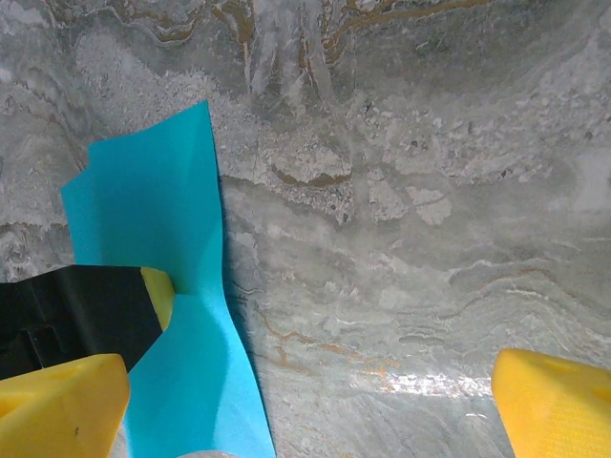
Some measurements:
Which is closest to the camera between point (393,215) and point (28,217)? -> Pretty sure it's point (393,215).
Point (284,440) closer than 400mm to the lens? -> yes
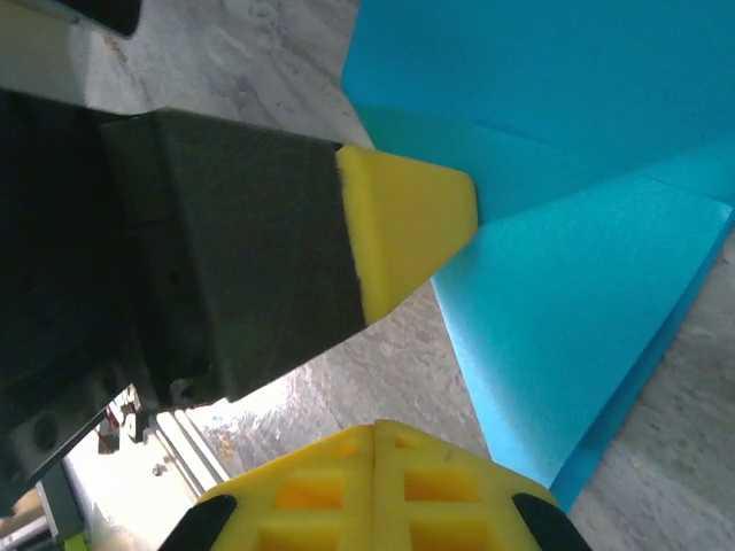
Which is closest to the camera between point (111,482) and point (173,352)? -> Pretty sure it's point (173,352).
Point (686,101) closer than 33mm to the lens? -> no
